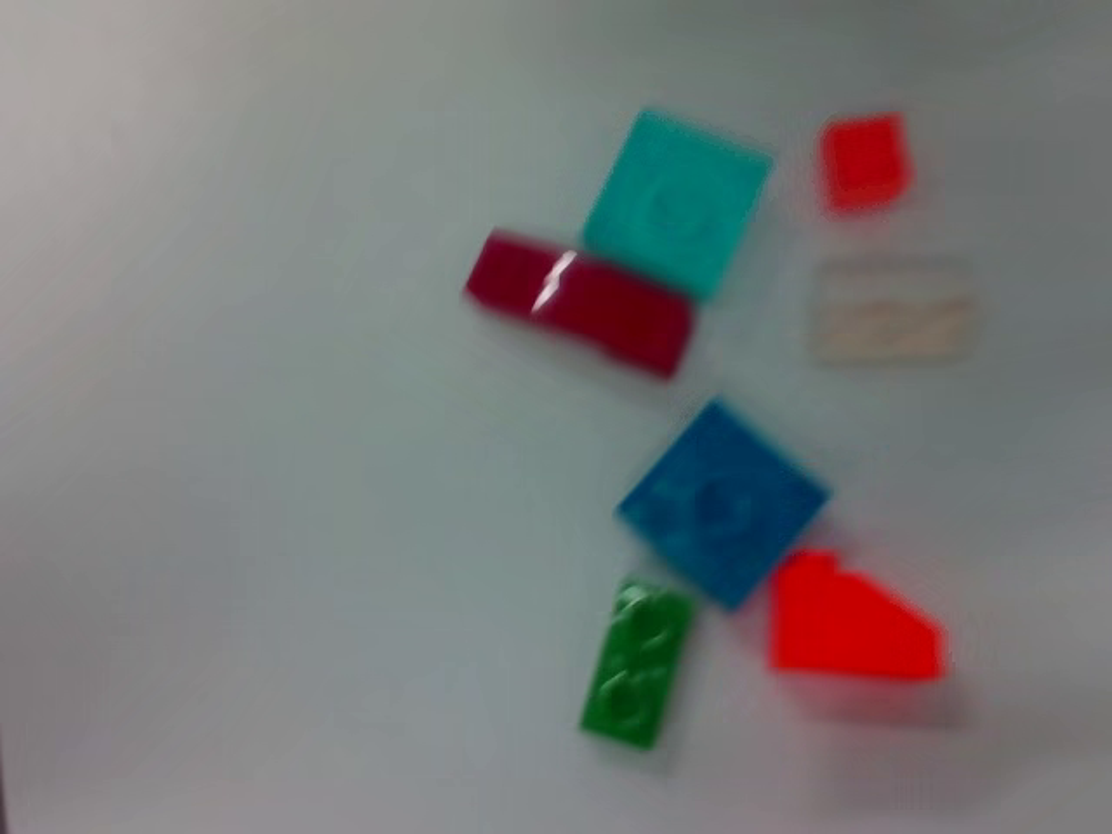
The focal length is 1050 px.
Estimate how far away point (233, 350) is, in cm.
23.7
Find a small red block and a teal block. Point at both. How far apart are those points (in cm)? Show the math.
Small red block: pixel (546, 285), depth ≈ 22.6 cm
Teal block: pixel (681, 191), depth ≈ 22.8 cm
Difference across the image ≈ 3.6 cm
Depth difference = 22.8 - 22.6 = 0.2 cm
Distance = sqrt(difference across the image^2 + depth difference^2) = sqrt(3.6^2 + 0.2^2) = 3.6 cm
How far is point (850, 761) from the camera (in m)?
0.213
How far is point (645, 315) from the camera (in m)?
0.223
